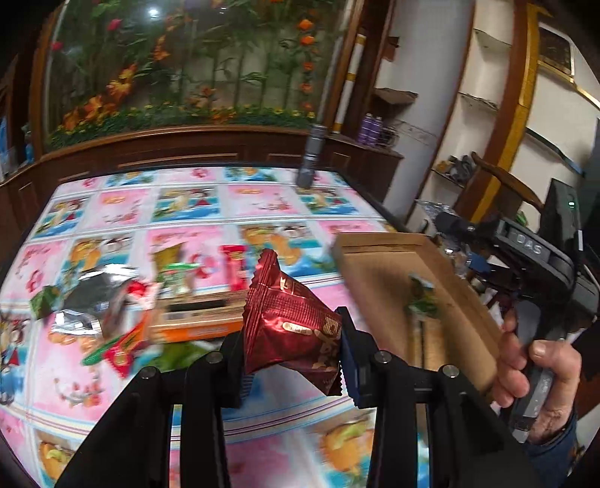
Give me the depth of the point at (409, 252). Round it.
40 cm

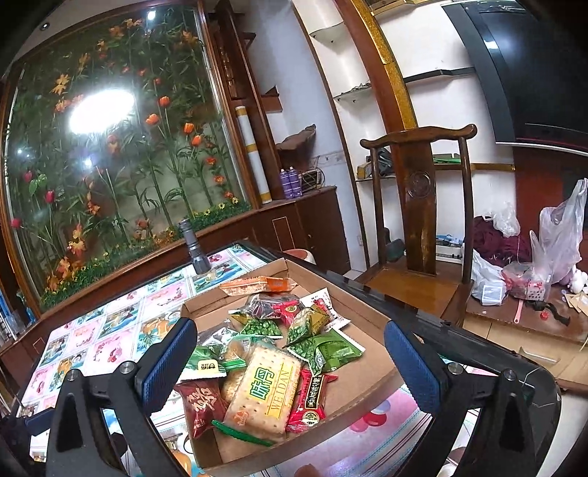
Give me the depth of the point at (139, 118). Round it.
105 cm

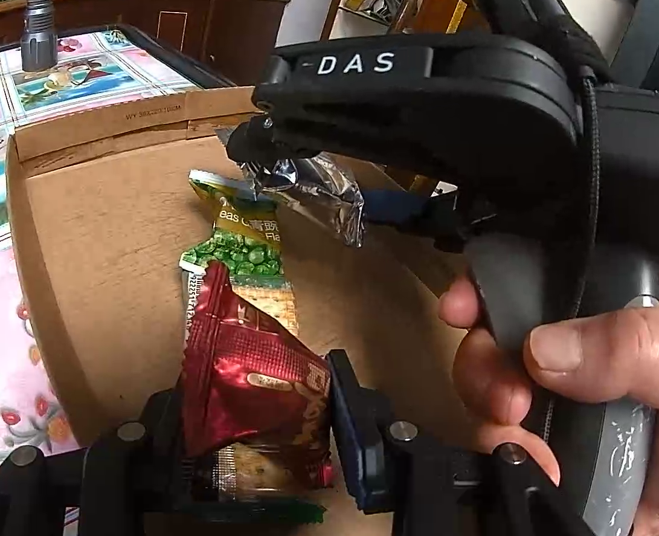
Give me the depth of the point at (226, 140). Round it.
16 cm

